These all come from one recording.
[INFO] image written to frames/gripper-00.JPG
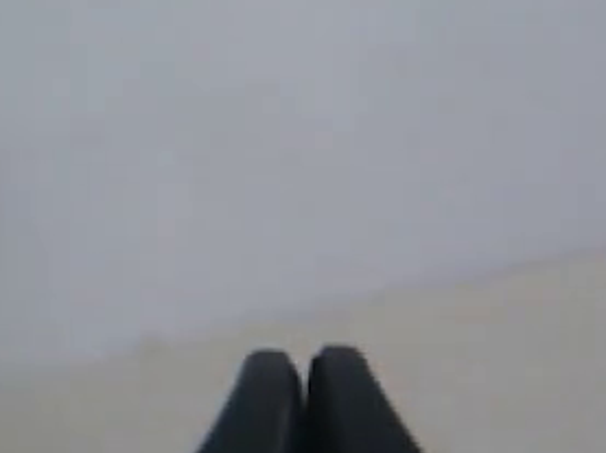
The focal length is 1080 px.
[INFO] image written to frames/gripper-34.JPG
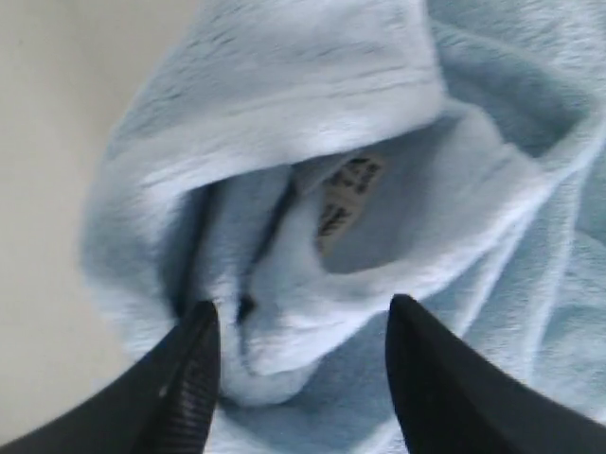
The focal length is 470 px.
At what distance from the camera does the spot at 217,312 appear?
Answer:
Approx. 11.5 centimetres.
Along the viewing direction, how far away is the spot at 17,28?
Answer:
Approx. 26.8 centimetres.
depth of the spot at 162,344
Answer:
Approx. 9.3 centimetres.
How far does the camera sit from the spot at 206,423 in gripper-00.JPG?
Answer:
Approx. 66.4 centimetres.
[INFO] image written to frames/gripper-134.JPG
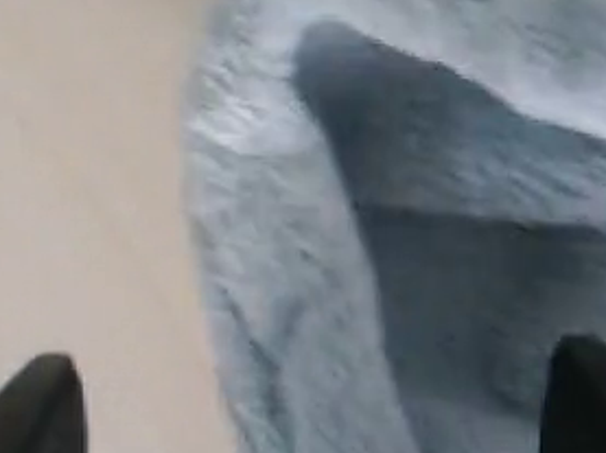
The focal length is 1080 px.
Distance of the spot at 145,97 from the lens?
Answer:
Approx. 18.9 centimetres.
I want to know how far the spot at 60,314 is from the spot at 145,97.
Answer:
Approx. 5.1 centimetres.
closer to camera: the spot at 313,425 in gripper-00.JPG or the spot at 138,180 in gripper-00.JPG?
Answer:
The spot at 313,425 in gripper-00.JPG.
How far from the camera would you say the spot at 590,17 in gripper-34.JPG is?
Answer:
Approx. 19.2 centimetres.
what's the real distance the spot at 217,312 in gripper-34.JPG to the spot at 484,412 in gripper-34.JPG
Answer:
Approx. 6.6 centimetres.
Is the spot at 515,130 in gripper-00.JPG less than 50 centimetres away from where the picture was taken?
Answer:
No.
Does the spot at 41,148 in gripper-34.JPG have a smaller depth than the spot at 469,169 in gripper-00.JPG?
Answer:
Yes.
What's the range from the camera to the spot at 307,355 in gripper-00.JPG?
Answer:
Approx. 70.5 centimetres.
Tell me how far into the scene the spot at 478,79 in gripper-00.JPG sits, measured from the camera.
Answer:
Approx. 63.9 centimetres.
